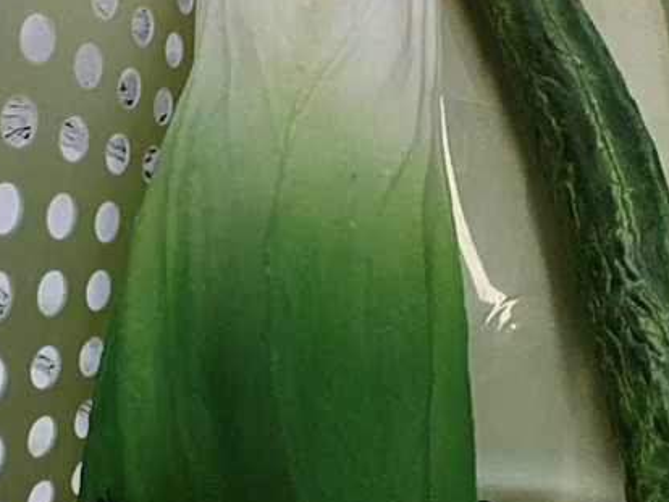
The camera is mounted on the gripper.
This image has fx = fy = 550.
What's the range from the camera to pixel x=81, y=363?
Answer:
4.0 in
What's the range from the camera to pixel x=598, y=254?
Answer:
4.1 in
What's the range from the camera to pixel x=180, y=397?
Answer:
2.8 in
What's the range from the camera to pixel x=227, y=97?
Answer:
3.4 in
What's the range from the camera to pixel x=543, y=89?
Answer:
4.2 in
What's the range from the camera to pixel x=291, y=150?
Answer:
3.2 in
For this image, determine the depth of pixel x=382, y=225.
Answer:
3.1 in
